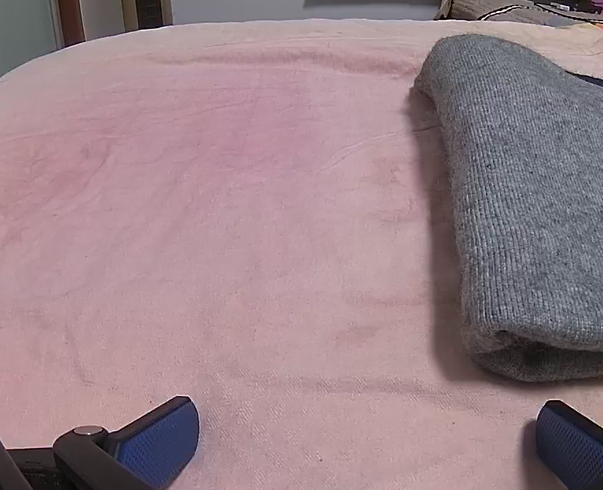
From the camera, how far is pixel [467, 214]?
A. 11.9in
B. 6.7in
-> B
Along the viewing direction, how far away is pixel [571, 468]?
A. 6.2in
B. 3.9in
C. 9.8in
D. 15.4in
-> B
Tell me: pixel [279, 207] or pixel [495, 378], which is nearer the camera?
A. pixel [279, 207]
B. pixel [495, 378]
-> B
